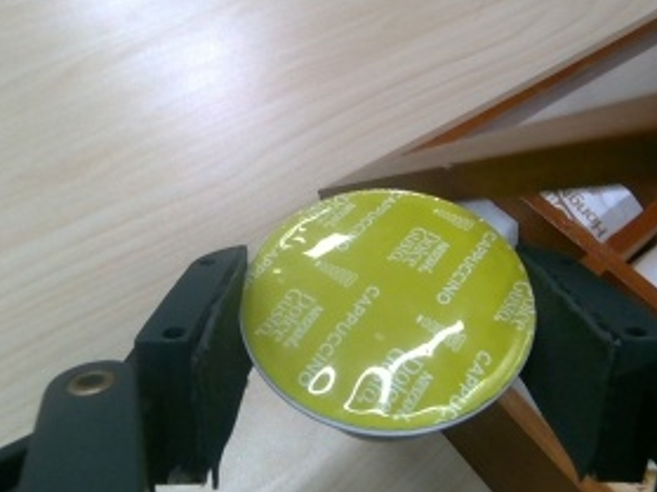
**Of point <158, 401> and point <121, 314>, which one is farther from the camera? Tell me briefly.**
Ranking point <121, 314> and point <158, 401> by depth, the farther comes out as point <121, 314>.

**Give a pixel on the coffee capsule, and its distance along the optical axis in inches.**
<387, 307>, 3 inches

